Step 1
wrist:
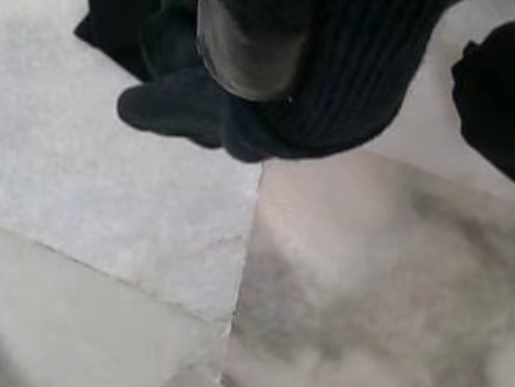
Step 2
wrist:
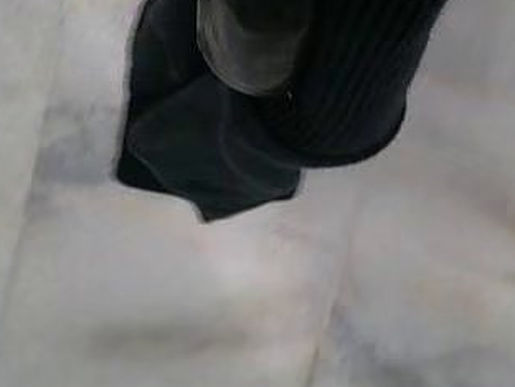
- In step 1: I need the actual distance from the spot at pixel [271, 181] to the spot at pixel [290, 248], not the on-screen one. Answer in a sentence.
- I get 7.1cm.
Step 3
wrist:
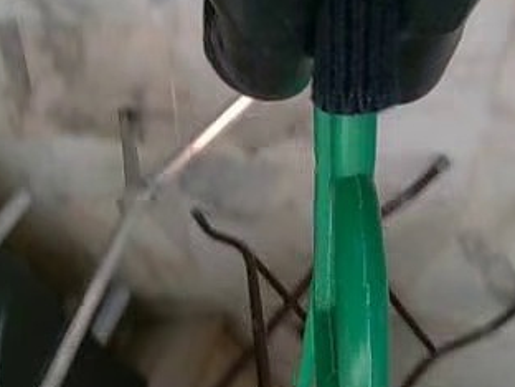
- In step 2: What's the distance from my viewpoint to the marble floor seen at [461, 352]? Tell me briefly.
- Maybe 70.2cm.
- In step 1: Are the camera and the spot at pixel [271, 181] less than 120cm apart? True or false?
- true
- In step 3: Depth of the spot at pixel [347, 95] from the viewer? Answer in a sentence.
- I'd estimate 7.5cm.
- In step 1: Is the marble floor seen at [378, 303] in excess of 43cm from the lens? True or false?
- true
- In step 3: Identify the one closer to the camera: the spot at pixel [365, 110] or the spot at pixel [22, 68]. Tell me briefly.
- The spot at pixel [365, 110], it seems.
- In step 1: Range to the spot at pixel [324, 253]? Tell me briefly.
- 66.2cm.
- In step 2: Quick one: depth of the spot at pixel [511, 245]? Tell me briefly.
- About 67.6cm.
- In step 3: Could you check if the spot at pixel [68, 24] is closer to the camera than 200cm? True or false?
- true
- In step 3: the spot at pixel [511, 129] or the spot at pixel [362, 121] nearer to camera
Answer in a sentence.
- The closer one is the spot at pixel [362, 121].
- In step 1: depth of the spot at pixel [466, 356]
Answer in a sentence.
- I'd say 69.8cm.
